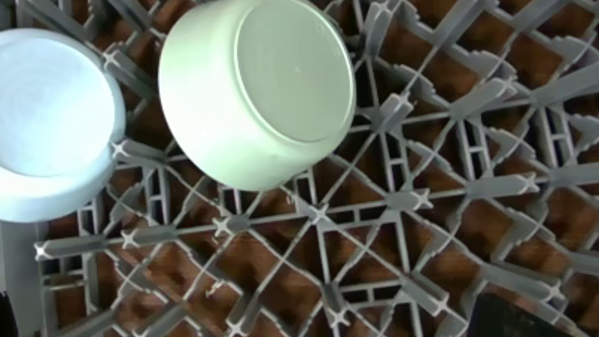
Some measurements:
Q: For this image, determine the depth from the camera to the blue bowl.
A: 24.7 cm.
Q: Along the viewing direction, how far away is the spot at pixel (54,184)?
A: 24.9 cm.
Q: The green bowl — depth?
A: 23.7 cm.
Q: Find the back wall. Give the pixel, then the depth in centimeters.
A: No back wall in view.
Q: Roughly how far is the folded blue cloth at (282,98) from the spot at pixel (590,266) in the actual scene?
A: Folded blue cloth not visible.
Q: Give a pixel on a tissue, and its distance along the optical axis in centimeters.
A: Not visible.
